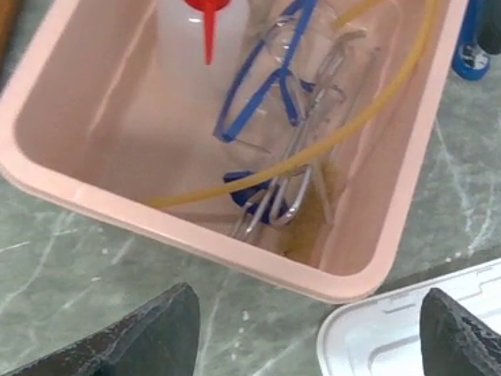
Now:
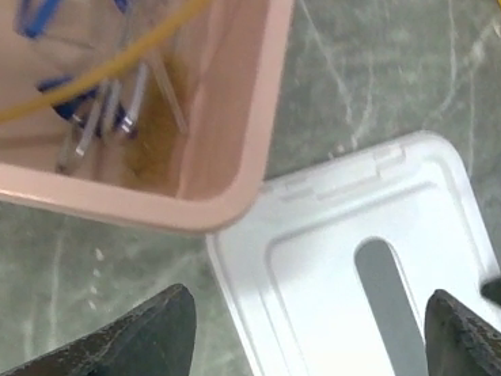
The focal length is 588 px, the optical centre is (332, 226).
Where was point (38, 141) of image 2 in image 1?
[217, 219]
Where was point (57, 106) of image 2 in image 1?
[234, 194]
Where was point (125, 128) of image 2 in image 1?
[287, 214]
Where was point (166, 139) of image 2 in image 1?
[313, 228]
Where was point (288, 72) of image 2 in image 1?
[419, 184]
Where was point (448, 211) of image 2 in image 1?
out of view
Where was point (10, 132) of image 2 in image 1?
[196, 209]
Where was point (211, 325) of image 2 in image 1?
out of view
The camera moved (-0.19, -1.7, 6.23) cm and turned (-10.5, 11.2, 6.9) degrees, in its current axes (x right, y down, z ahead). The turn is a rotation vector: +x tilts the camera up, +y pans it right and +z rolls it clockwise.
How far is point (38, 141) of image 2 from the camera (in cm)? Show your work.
Match in image 1: (217, 219)
Lens distortion: small
Corrected for the turn = (217, 219) rotated by (10.5, -11.2, -6.9) degrees = (81, 128)
Shift in x = 81 − 38 = 43 px
Pixels from centre = 81 − 332 = -251 px
Depth = (focal length × move right − pixels from centre × move ahead) / shift = (588 × (-0.19) − (-251) × 6.23) / 43 = (-111.72 − (-1563.73)) / 43 = 1452.01 / 43 = 33.8 cm
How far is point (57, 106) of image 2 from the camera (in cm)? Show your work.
Match in image 1: (234, 194)
Lens distortion: small
Corrected for the turn = (234, 194) rotated by (10.5, -11.2, -6.9) degrees = (96, 99)
Shift in x = 96 − 57 = 39 px
Pixels from centre = 96 − 332 = -236 px
Depth = (focal length × move right − pixels from centre × move ahead) / shift = (588 × (-0.19) − (-236) × 6.23) / 39 = (-111.72 − (-1470.28)) / 39 = 1358.56 / 39 = 34.8 cm
